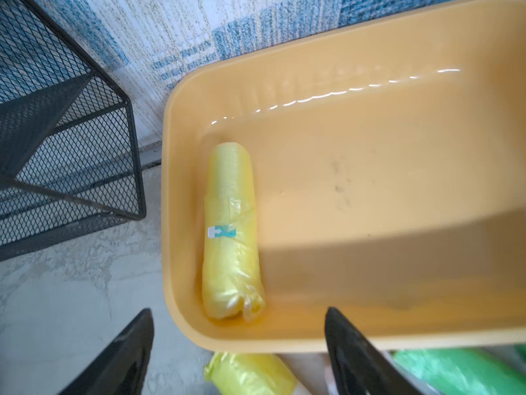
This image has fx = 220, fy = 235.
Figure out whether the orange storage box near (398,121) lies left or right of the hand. Should be right.
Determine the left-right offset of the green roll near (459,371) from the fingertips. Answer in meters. Looks like 0.152 meters right.
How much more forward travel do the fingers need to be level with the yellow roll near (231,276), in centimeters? Approximately 7.2 centimeters.
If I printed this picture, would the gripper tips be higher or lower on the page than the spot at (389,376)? The gripper tips are higher in the picture.
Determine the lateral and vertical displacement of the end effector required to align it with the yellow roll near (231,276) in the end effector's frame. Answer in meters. Move 0.007 meters left and 0.054 meters down.
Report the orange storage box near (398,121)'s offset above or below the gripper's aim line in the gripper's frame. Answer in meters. Shift 0.044 meters up.
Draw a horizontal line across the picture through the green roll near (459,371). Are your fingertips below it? No.
